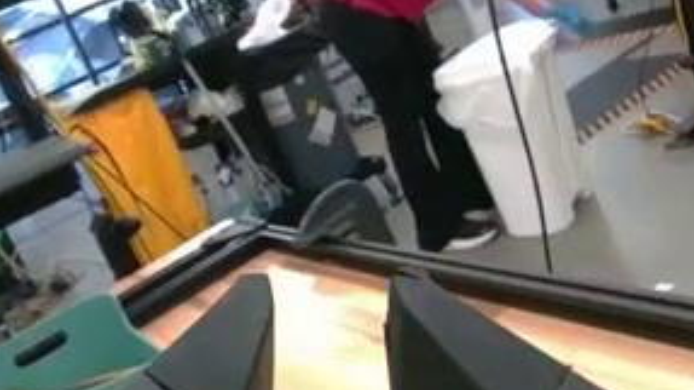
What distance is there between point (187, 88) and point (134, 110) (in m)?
0.35

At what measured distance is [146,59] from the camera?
2887 millimetres

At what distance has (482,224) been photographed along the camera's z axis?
266.4 centimetres

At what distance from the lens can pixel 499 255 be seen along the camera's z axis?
246.6 cm

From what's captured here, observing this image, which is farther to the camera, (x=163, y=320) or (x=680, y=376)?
(x=163, y=320)

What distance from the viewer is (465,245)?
262.1 cm

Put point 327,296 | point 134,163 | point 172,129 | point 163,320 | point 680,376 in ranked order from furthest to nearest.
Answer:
point 172,129
point 134,163
point 163,320
point 327,296
point 680,376

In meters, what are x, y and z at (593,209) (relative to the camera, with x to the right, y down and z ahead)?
(0.757, 0.043, 2.538)

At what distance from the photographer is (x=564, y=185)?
2.46m

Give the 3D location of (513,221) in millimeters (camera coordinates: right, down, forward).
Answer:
(511, 81, 2528)

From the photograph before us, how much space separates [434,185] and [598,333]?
214.7 centimetres

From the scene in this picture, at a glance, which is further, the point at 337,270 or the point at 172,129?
the point at 172,129

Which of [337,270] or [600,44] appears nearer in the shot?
[337,270]

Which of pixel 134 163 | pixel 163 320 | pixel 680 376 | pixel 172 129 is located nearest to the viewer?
pixel 680 376

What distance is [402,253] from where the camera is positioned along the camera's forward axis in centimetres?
64.2

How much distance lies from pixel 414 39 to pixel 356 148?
963 mm

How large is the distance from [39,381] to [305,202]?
2535 mm

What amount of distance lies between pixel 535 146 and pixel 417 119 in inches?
14.66

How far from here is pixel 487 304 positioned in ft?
1.81

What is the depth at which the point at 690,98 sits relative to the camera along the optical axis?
303.6 cm

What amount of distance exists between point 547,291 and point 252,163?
2668 millimetres

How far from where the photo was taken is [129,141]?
2.60 metres

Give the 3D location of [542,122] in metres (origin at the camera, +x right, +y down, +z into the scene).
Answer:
(0.562, -0.213, 2.354)
